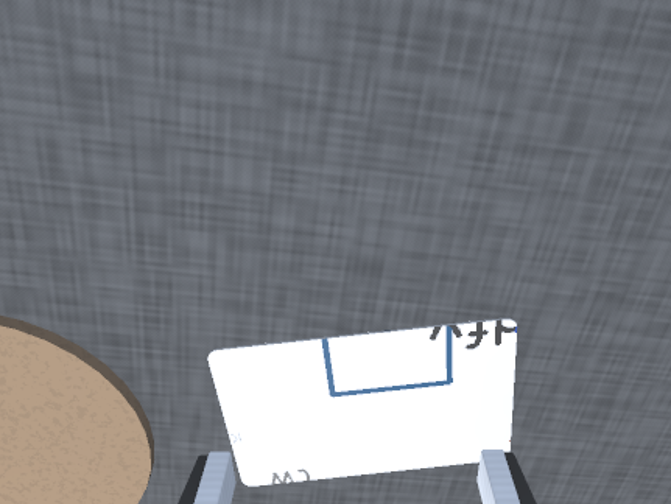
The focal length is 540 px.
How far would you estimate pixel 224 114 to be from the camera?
0.12 m

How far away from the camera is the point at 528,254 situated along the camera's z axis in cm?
13.8

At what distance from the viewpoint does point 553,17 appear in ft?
0.37

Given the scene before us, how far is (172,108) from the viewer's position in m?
0.12

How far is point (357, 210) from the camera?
13.2 centimetres

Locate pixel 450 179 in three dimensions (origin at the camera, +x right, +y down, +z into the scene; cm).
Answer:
(2.8, -1.7, 12.9)

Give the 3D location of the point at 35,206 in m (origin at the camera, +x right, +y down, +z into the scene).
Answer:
(-0.071, -0.011, 0.130)

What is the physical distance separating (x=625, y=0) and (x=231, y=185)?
0.308 ft

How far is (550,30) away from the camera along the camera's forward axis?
115 mm

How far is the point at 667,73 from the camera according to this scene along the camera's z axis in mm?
119

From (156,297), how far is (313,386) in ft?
0.16

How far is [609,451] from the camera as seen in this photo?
169 mm

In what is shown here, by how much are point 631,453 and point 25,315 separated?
186 mm

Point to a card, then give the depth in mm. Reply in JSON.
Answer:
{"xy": [368, 400], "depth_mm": 157}

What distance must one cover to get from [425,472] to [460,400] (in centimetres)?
3.2
